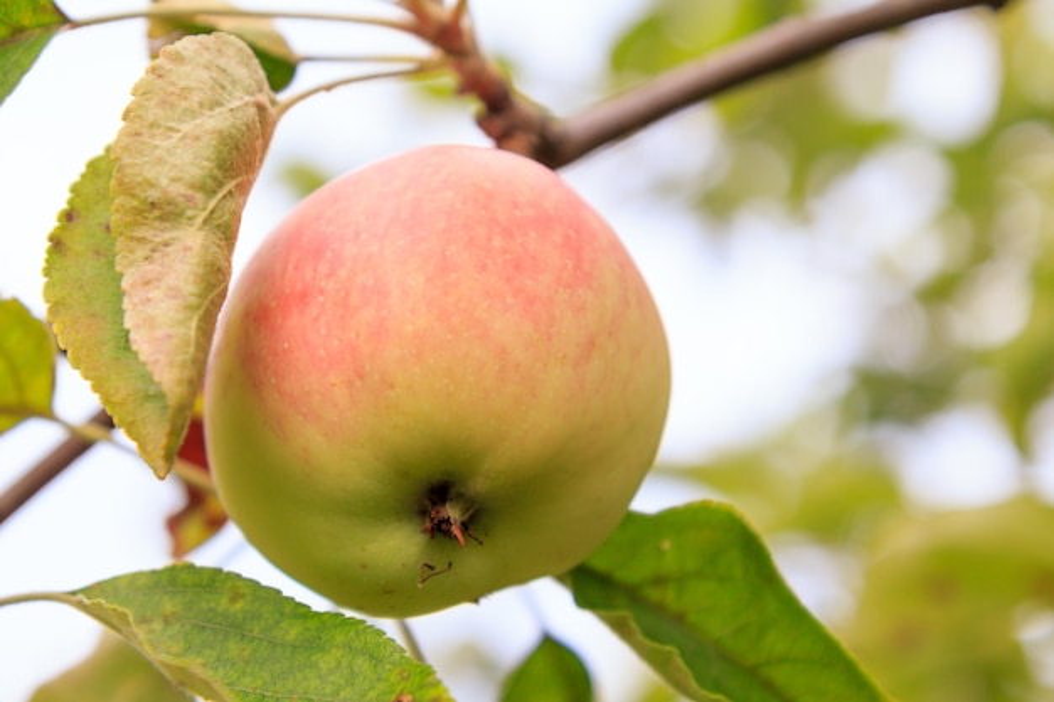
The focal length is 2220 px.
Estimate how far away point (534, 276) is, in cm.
32.2
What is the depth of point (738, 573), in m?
0.38
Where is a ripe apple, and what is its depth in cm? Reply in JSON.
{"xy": [435, 382], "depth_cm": 31.3}
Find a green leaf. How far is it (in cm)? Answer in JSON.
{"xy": [186, 211], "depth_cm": 30.9}
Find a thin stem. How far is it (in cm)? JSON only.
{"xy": [356, 79], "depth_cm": 38.3}
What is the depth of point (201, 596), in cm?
33.6
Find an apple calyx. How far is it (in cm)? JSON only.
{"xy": [448, 514], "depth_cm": 32.5}
